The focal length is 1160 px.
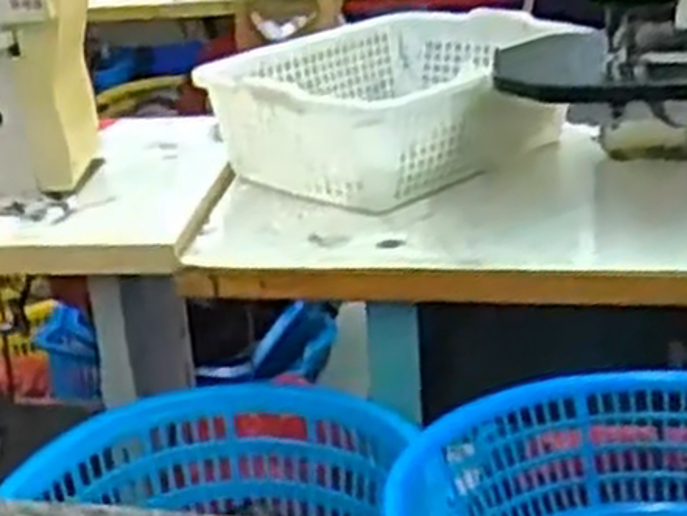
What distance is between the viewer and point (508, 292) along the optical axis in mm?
1326

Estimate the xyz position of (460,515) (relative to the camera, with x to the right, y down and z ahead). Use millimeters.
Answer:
(116, 259, 1174)

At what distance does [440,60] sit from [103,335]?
64.5 centimetres

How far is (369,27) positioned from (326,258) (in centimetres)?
54.5

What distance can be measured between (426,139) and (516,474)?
1.399ft

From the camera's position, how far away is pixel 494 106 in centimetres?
161.1

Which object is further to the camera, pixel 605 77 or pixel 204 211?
pixel 204 211

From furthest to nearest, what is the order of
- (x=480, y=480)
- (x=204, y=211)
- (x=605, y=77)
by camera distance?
1. (x=204, y=211)
2. (x=605, y=77)
3. (x=480, y=480)

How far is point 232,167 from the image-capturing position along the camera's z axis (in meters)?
1.592

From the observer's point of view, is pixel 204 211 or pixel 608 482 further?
pixel 204 211

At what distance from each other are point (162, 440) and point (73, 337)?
66.5 centimetres

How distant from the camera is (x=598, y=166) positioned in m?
1.525

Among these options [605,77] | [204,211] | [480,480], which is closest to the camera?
[480,480]

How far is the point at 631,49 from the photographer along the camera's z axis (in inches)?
52.37

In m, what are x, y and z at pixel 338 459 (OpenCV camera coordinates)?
(-0.006, 0.244, 1.408)

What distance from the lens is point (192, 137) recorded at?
176.4 cm

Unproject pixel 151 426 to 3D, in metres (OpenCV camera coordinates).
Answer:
(-0.234, 0.205, 1.395)

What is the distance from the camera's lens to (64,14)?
4.568 feet

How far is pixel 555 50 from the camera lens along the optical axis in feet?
4.491

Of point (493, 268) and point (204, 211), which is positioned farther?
point (204, 211)

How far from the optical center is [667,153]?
1.485m

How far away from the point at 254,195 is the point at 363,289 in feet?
0.910

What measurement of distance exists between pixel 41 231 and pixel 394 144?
43.8cm
